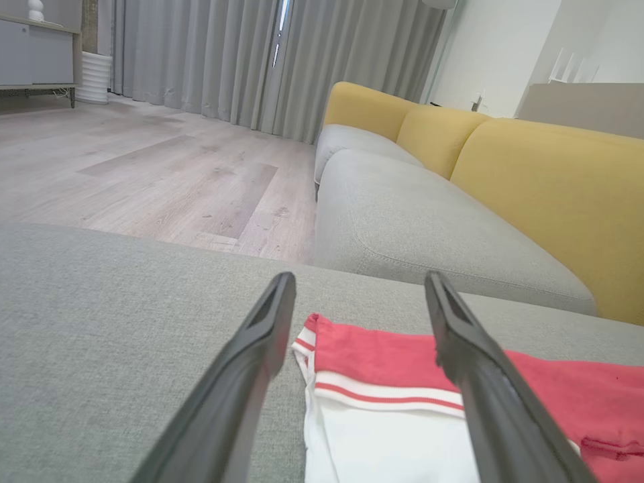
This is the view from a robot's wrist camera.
Point (168, 94) is how far from the camera? I need it in feet.
Answer: 11.1
What's the depth of point (565, 198) in this frame? I need it in feet.
Answer: 2.7
Distance of point (66, 72) from the lens? I need it in feet.
Answer: 7.5
Verify: point (193, 34) has smaller depth from the camera than point (488, 73). Reply YES or NO.
Answer: NO
Depth comparison between point (602, 118) and point (257, 89): which is farther?
Answer: point (257, 89)
